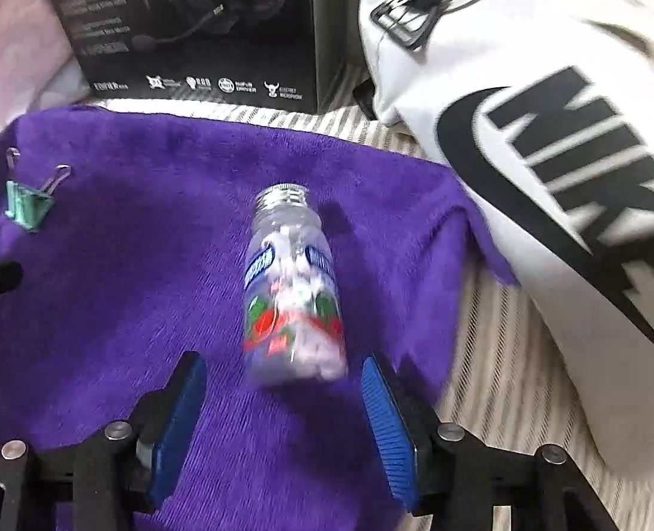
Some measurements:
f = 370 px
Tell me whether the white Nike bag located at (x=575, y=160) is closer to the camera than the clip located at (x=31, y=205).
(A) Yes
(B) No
(A) Yes
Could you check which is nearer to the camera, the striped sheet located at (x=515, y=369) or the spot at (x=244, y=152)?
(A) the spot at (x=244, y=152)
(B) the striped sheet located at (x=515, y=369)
(B) the striped sheet located at (x=515, y=369)
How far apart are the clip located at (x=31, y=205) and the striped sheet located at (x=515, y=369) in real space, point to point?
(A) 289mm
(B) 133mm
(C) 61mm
(A) 289mm
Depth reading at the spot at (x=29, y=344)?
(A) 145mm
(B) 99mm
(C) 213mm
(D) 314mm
(A) 145mm
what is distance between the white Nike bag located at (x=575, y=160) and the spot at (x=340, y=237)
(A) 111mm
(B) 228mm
(A) 111mm
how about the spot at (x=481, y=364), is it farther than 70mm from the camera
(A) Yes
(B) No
(A) Yes
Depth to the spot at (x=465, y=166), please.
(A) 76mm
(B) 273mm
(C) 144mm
(C) 144mm
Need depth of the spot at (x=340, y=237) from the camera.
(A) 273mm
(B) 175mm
(B) 175mm
